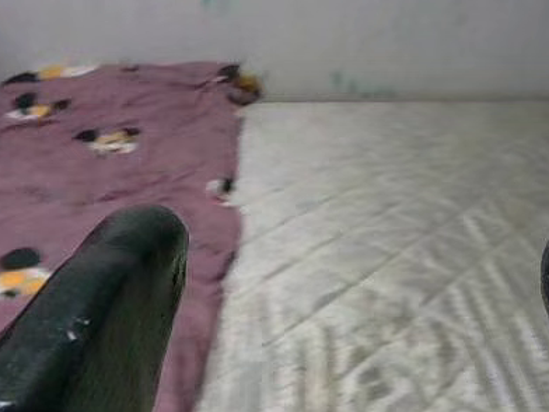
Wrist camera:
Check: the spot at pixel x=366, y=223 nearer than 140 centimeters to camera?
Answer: yep
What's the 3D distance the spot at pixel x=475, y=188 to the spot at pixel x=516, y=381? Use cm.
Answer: 45.6
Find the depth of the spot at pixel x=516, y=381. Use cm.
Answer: 57.8
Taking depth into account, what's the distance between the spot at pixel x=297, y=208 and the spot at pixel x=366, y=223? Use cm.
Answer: 11.8
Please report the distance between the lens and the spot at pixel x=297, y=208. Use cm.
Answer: 92.6
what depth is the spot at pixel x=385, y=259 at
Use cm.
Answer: 78.9
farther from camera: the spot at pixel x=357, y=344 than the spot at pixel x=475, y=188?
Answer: nope
